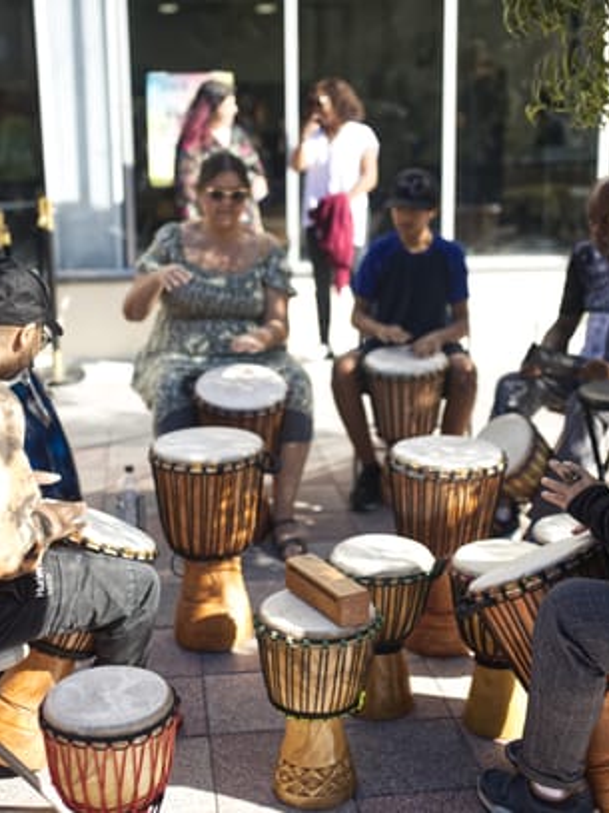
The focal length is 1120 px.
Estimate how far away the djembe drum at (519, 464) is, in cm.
412.9
